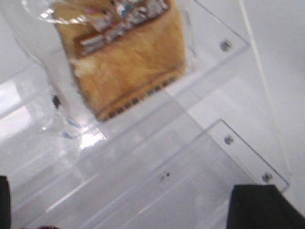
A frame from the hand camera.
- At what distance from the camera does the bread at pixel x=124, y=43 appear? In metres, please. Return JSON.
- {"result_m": 0.220}
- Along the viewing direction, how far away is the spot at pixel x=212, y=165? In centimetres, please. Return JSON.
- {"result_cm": 36.4}
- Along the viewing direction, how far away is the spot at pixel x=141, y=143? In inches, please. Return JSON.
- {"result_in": 14.6}
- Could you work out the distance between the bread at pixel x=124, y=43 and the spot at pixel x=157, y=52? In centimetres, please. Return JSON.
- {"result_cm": 3.1}
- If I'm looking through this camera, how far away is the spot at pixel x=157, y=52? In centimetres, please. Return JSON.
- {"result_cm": 24.4}
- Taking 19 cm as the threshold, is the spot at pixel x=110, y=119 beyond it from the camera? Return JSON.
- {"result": true}
